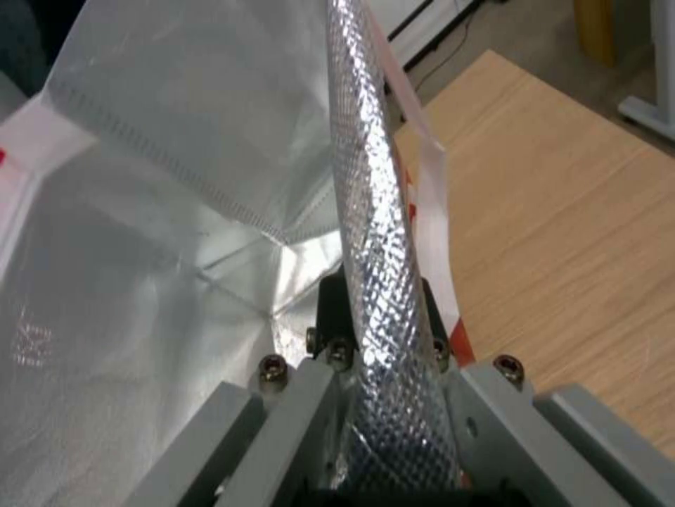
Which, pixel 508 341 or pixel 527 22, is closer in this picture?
pixel 508 341

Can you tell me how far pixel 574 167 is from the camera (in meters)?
0.367

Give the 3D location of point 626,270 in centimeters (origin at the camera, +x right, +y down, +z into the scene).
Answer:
(24.0, 0.9, 28.3)

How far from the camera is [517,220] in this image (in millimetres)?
380

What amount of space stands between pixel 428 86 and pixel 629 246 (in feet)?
7.410

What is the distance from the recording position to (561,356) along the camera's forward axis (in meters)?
0.282

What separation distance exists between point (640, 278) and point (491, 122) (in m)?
0.276

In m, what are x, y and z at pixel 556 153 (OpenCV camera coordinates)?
(0.250, -0.088, 0.392)

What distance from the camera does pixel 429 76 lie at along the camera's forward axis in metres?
2.400

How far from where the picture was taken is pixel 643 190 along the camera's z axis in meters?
0.308

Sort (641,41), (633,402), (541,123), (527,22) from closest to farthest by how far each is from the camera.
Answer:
1. (633,402)
2. (541,123)
3. (641,41)
4. (527,22)

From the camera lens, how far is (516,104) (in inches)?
18.99

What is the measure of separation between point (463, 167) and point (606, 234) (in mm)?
205

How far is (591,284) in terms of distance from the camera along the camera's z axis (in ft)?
0.968

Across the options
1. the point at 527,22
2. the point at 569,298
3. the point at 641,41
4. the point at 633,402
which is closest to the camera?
the point at 633,402

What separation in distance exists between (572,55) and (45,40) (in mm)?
1969

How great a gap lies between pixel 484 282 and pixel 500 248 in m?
0.036

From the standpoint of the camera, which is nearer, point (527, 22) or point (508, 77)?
point (508, 77)

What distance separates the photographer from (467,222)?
1.397ft

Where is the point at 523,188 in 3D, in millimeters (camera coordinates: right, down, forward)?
(214, -59, 397)

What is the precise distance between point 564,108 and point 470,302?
0.754 feet

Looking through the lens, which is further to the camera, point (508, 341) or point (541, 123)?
point (541, 123)

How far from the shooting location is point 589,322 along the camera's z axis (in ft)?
0.922
